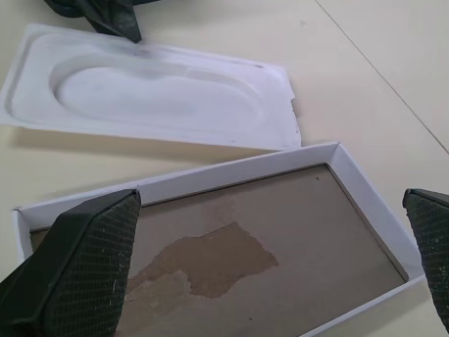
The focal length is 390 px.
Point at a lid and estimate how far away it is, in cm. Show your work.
Pixel: (73, 80)
Endpoints: (9, 72), (293, 114)
Apparent span = sqrt((293 - 9)^2 + (114 - 72)^2) = 287 px
Physical span: about 17.5 cm
Distance from the camera = focal length * physical span / apparent span = 390 * 17.5 / 287 = 23.8 cm
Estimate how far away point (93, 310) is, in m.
0.070
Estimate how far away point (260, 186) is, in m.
0.230
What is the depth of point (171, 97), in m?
0.252
